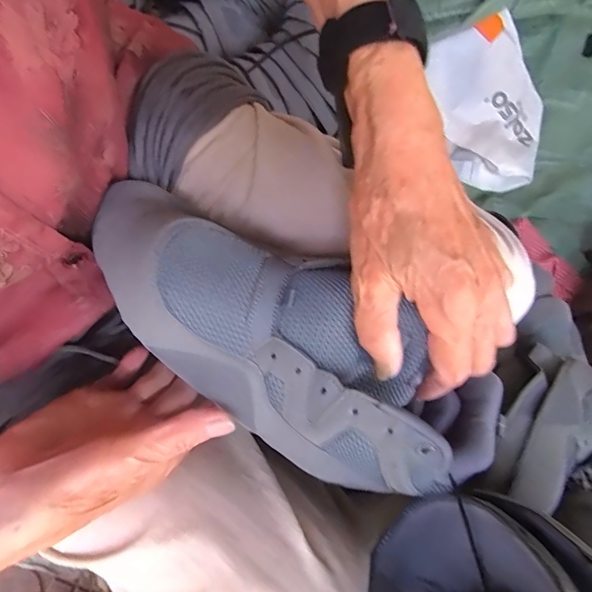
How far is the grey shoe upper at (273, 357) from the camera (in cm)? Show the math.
Edge pixels: (105, 192), (484, 470)
True span: about 27.5 cm
Apparent span = sqrt((484 - 105)^2 + (470 - 192)^2) = 470 px
Focal length: about 410 px
Distance from the camera = focal length * true span / apparent span = 410 * 27.5 / 470 = 24.0 cm
